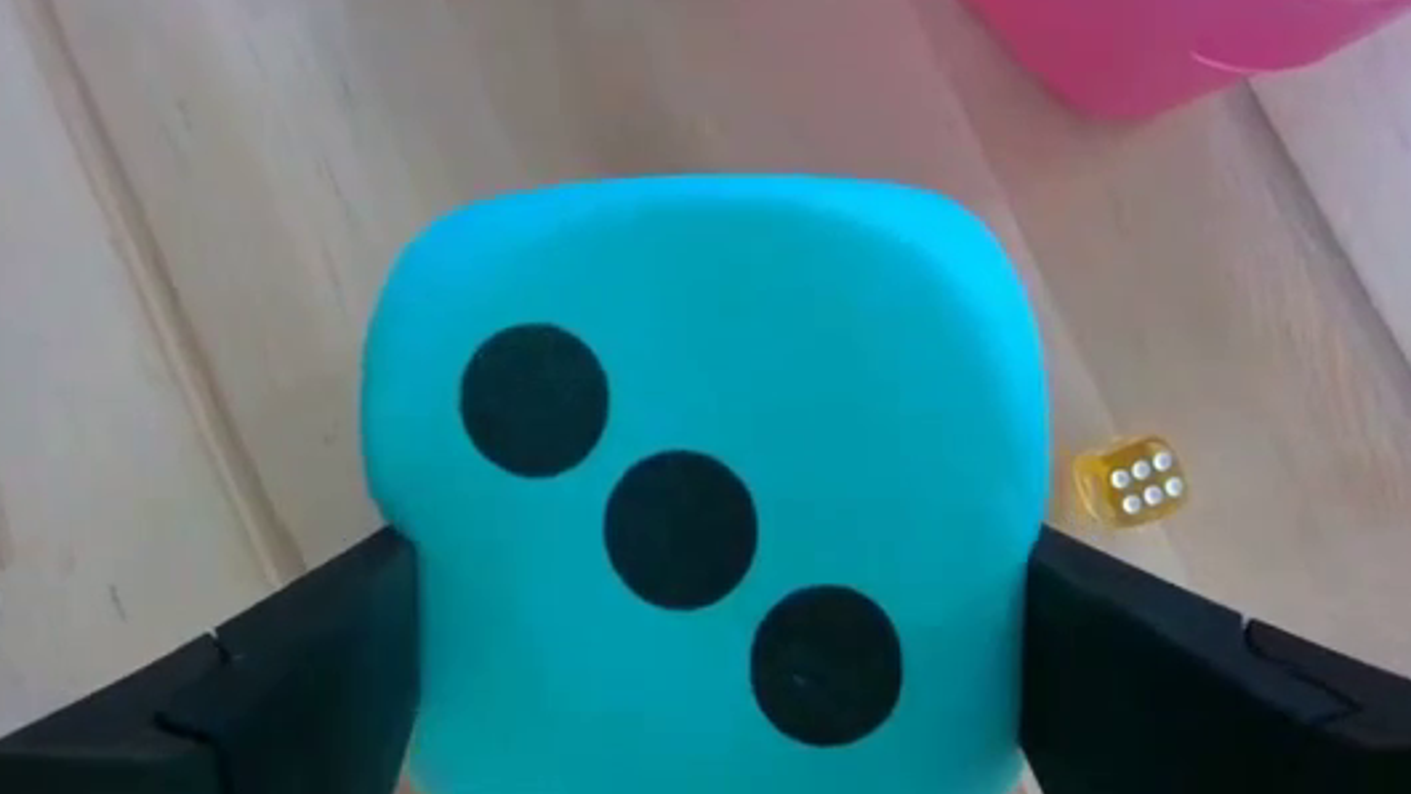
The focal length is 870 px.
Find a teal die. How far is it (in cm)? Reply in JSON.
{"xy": [698, 531], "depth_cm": 9.4}
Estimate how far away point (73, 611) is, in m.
0.19
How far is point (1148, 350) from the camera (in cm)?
16.4
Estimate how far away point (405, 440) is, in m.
0.10
